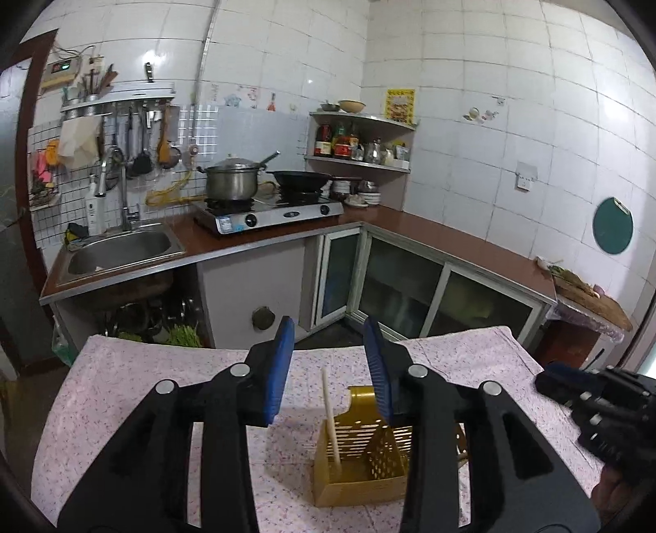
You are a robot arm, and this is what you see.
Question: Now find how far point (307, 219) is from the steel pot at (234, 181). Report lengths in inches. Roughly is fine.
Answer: roughly 16 inches

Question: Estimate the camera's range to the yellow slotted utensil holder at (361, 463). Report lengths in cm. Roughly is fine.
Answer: roughly 26 centimetres

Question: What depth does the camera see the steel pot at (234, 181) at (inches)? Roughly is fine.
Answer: roughly 38 inches

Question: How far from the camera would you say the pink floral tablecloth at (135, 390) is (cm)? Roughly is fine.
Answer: roughly 29 centimetres

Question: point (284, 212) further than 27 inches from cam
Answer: yes

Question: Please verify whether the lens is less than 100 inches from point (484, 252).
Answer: yes

